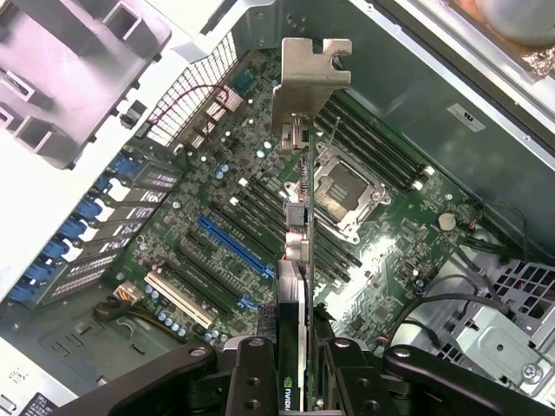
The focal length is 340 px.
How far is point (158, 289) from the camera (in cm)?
36.4
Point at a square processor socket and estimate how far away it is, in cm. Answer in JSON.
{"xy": [349, 192], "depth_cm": 37.1}
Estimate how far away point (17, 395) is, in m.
0.23
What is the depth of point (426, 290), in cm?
37.5
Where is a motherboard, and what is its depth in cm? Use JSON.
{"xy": [394, 217], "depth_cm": 37.3}
